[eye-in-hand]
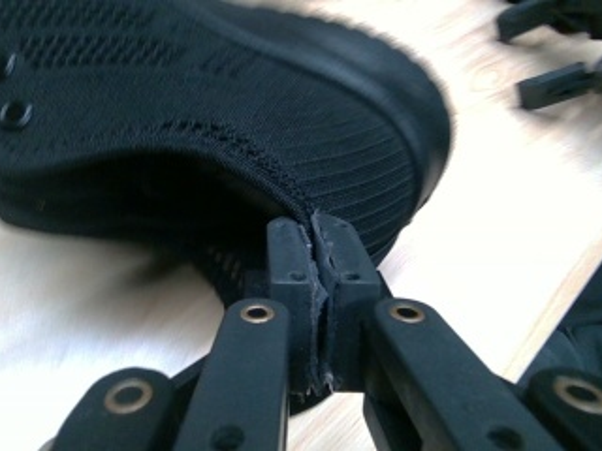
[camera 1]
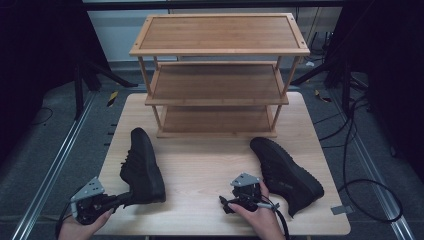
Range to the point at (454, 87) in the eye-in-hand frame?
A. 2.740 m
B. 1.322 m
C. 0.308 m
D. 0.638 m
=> C
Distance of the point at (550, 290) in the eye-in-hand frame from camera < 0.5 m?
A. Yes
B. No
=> A
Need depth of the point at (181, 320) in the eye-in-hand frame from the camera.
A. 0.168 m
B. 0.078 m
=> A
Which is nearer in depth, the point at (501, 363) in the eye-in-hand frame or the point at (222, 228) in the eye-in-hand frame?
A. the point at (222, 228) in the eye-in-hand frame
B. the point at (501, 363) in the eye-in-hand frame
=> A
